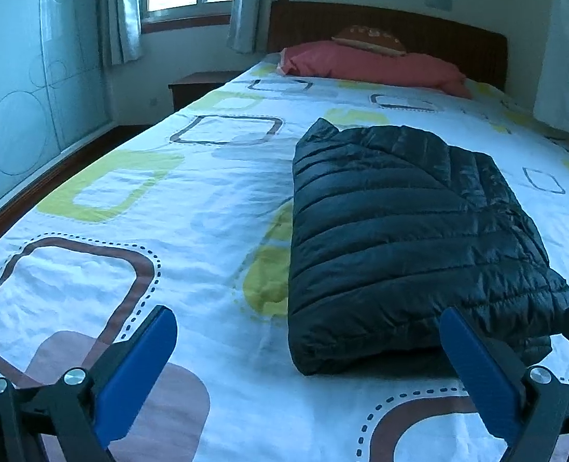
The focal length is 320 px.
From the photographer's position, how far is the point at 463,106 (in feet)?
3.22

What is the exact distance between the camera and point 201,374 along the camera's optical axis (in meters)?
0.25

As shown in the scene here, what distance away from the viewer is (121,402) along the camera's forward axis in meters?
0.07

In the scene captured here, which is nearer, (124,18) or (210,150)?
(210,150)

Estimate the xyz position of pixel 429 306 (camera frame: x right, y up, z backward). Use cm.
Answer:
(10.3, -5.6, -20.8)

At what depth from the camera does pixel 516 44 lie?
120.9cm

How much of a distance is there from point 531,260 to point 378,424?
0.20 metres

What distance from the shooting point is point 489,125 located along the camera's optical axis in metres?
0.82

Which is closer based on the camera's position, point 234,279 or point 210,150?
point 234,279

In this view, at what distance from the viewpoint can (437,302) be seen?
0.21 m

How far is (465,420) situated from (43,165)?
7.456ft

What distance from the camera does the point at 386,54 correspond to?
1214 millimetres

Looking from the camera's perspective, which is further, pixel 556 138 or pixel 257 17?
pixel 257 17

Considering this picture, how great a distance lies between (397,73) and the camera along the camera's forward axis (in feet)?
3.84

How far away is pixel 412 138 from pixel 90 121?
2.33 metres

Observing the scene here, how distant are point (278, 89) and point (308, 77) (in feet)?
0.96

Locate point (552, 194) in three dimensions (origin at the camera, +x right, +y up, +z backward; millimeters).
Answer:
(554, 72, -485)

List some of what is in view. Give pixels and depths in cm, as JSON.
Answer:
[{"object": "black quilted puffer jacket", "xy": [408, 237], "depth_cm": 25.6}, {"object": "patterned bedsheet", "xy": [185, 217], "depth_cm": 42.4}]
